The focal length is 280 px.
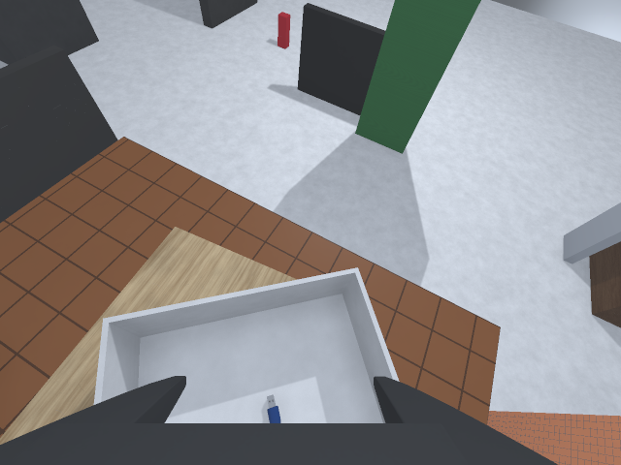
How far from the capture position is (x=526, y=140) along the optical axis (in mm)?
1900

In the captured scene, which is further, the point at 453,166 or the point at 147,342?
the point at 453,166

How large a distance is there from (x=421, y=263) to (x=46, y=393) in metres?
1.294

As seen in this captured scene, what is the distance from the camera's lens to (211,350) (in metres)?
0.348

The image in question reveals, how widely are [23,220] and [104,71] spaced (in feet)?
6.353

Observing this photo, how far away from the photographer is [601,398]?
1.093 metres

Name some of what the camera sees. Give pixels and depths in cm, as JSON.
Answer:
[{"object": "bin", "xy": [256, 354], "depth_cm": 35.2}, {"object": "plug", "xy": [273, 411], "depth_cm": 31.3}]

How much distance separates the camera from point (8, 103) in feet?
1.297

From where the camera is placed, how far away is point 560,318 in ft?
4.104

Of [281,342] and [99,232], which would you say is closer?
[281,342]

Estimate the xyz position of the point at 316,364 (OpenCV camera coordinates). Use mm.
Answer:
(8, 166, 353)

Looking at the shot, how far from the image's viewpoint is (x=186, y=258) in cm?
41.0

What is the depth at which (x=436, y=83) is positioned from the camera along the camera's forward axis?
1.325 meters

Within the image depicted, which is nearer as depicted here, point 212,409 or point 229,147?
point 212,409

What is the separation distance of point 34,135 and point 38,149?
0.024m

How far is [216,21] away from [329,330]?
2.683 meters

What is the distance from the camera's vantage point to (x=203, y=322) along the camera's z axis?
356mm

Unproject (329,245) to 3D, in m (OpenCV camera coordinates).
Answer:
(0.030, 0.021, 0.448)
